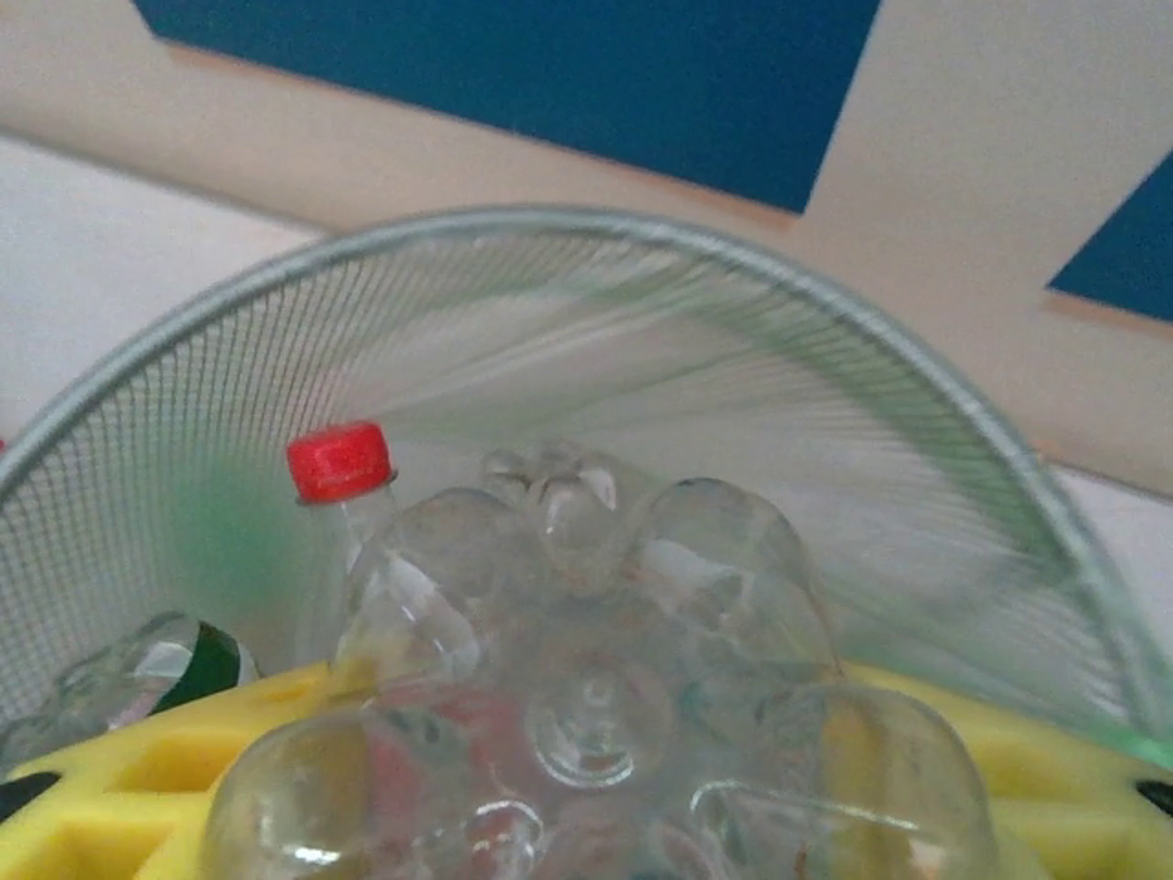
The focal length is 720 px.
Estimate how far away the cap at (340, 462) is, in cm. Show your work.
Physical size ≈ 2.9 cm
Endpoints: (291, 477), (388, 448)
Size in pixels = √((388 - 291)² + (477 - 448)²) = 101 px
Depth = focal length · physical size / size in pixels = 720 · 2.9 / 101 = 20.7 cm
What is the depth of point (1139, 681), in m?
0.134
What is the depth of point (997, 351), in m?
0.408
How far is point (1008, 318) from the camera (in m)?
0.384
